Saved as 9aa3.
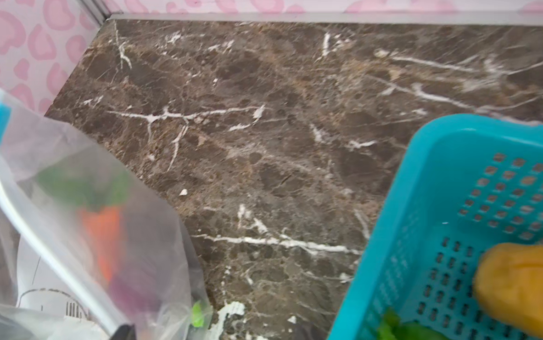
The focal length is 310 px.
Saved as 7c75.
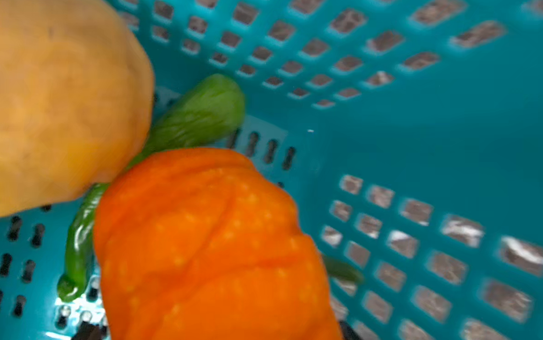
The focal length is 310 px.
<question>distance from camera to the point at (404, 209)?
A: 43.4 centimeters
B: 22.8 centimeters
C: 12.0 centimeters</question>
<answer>C: 12.0 centimeters</answer>
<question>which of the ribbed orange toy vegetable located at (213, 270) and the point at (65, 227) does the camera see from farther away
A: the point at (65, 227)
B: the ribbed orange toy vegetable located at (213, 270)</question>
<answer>A: the point at (65, 227)</answer>
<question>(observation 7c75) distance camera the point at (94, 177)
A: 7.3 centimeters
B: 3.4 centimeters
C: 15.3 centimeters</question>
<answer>A: 7.3 centimeters</answer>
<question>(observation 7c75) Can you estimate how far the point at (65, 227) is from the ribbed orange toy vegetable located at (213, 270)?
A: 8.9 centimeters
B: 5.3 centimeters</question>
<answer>A: 8.9 centimeters</answer>
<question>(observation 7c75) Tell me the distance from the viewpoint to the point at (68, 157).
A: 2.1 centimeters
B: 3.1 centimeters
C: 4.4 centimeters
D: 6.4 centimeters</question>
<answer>D: 6.4 centimeters</answer>
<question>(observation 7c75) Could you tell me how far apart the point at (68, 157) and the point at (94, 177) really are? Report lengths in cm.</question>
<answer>1.0 centimeters</answer>
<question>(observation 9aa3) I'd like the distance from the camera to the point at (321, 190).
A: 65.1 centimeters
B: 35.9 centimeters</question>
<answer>B: 35.9 centimeters</answer>
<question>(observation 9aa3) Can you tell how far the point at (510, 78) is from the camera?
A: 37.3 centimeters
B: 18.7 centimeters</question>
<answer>A: 37.3 centimeters</answer>
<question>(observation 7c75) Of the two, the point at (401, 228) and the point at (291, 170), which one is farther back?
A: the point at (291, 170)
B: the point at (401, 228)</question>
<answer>A: the point at (291, 170)</answer>
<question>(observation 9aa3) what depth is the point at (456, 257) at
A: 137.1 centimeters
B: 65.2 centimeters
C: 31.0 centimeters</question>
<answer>C: 31.0 centimeters</answer>
